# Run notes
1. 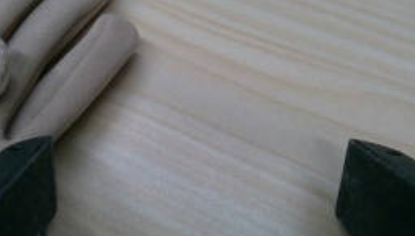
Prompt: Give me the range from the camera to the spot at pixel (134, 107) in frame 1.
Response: 119 mm

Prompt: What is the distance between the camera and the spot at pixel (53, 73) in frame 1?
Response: 98 mm

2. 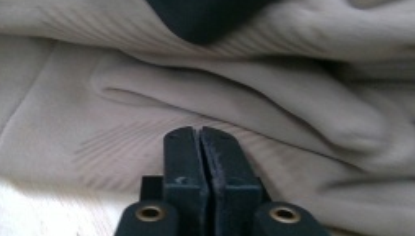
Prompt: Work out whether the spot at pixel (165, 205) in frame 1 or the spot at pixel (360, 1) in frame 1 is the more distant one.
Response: The spot at pixel (360, 1) in frame 1

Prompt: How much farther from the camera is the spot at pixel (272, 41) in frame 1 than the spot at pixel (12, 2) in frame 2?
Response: 47 mm

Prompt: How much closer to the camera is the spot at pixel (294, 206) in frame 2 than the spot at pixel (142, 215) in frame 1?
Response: 32 mm

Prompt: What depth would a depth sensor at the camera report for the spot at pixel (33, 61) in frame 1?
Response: 94 mm

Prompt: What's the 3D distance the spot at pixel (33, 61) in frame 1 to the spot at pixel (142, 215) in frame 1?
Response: 54 mm

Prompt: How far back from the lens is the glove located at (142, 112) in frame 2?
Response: 111 mm

